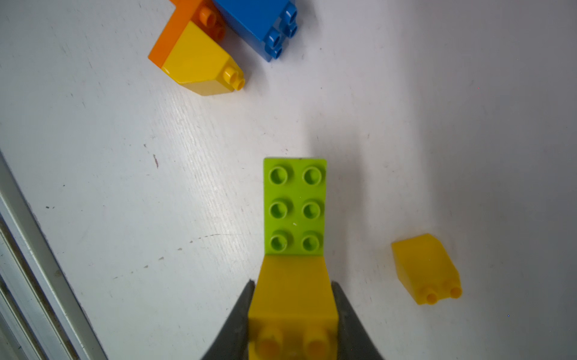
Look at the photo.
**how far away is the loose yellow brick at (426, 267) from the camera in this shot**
Around 14.5 cm.

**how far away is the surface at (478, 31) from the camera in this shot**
Around 14.0 cm.

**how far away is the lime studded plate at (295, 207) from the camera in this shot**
Around 10.2 cm.

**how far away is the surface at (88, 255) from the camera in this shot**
Around 17.3 cm.

